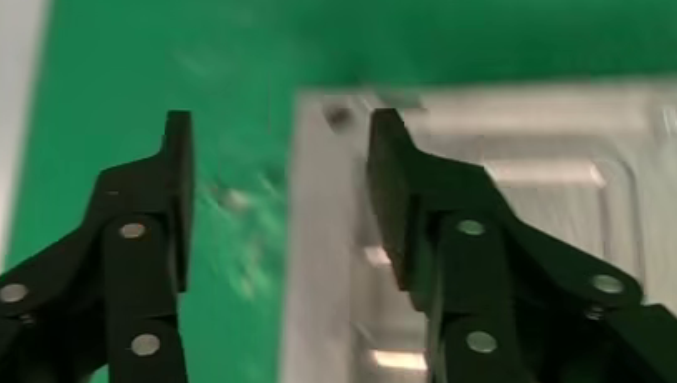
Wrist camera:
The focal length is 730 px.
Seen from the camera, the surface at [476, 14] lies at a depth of 23.8cm.
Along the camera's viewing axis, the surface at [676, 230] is 21.2cm out.
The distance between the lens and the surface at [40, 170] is 25.6cm.
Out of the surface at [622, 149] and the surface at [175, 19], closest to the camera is the surface at [622, 149].
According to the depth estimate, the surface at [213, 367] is 22.9cm from the camera.
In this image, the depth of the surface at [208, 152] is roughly 24.5cm.
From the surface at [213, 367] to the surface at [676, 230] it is 13.8cm.
